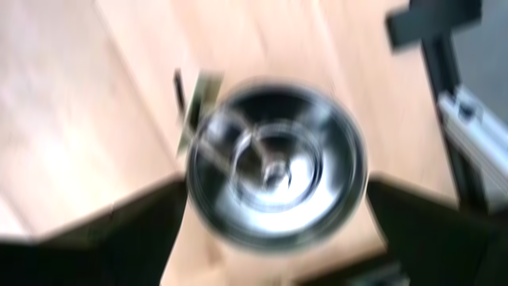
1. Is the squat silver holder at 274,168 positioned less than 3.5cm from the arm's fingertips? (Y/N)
Y
